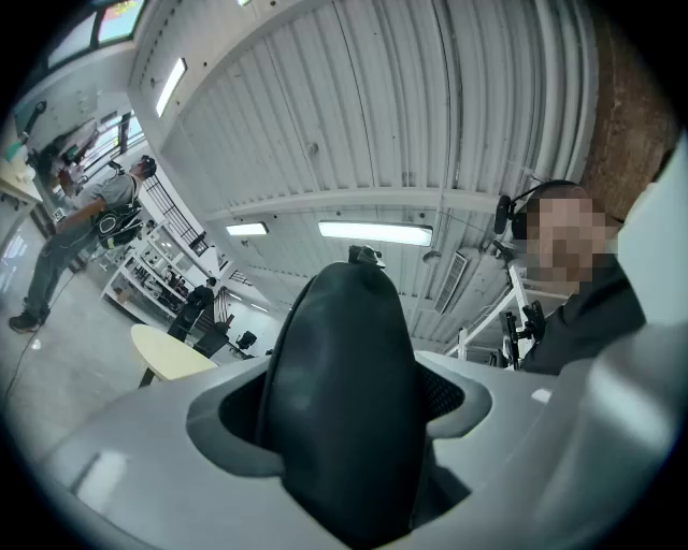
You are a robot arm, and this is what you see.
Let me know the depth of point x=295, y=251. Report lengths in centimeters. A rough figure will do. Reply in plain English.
From the lens, point x=295, y=251 is about 312 centimeters away.
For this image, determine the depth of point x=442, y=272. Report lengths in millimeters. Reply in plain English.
Point x=442, y=272 lies at roughly 2120 millimeters from the camera.
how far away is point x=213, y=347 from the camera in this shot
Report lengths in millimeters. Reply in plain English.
Relative to the camera, point x=213, y=347 sits at a depth of 1848 millimeters.
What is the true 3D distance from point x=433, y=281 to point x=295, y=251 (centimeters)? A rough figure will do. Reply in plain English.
The Euclidean distance from point x=433, y=281 to point x=295, y=251 measures 255 centimeters.
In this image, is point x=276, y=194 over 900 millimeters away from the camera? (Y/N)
Y
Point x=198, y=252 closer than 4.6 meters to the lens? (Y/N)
N
